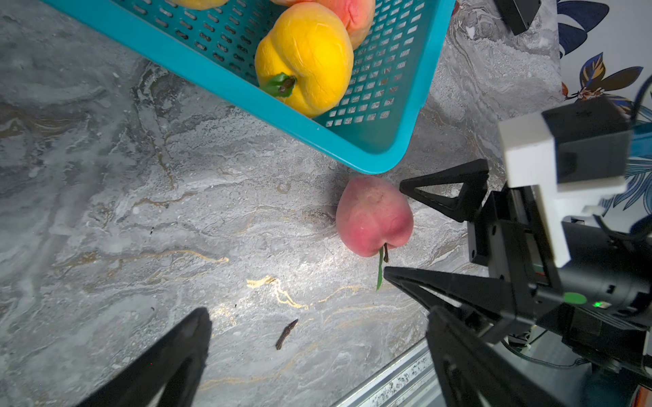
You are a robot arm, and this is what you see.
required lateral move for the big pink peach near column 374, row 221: Right
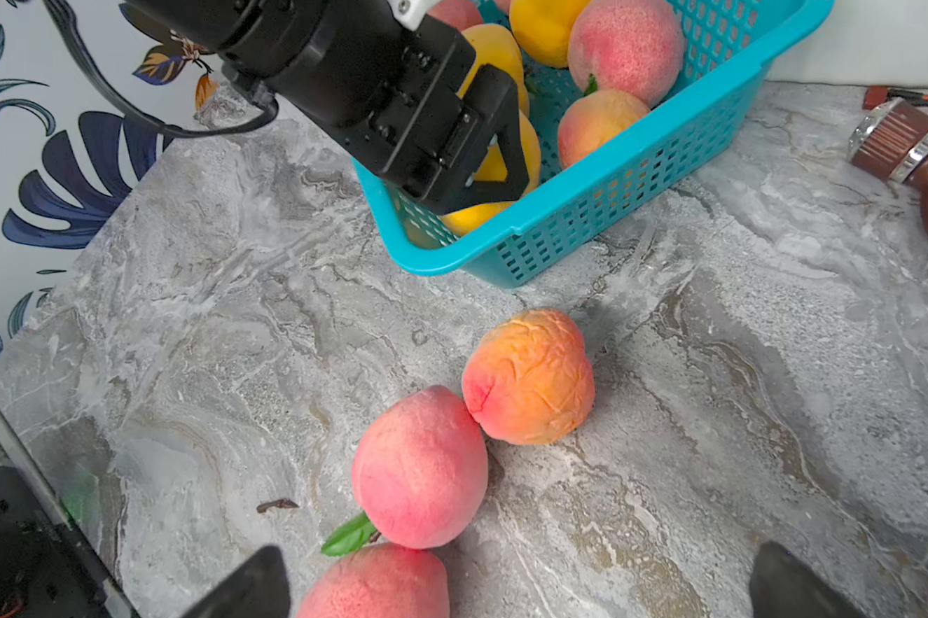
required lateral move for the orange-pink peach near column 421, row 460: Left
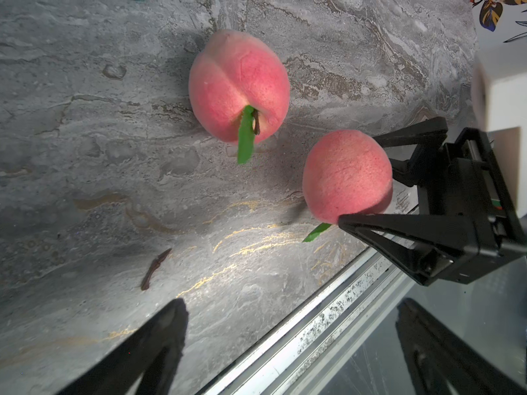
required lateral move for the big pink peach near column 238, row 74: Left
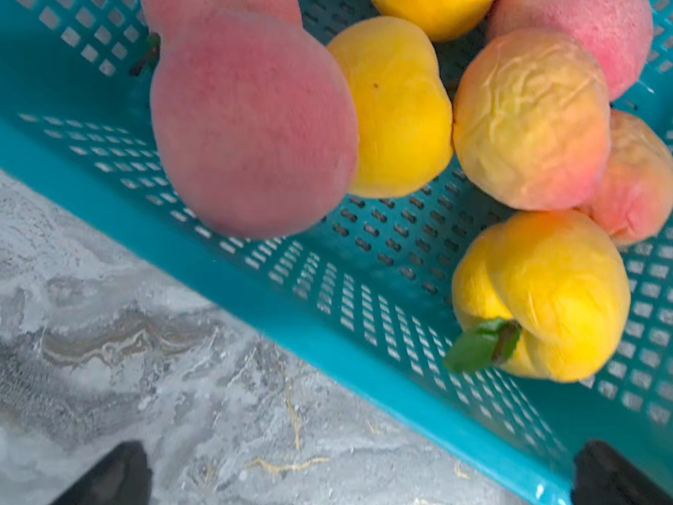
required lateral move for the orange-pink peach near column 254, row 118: Left
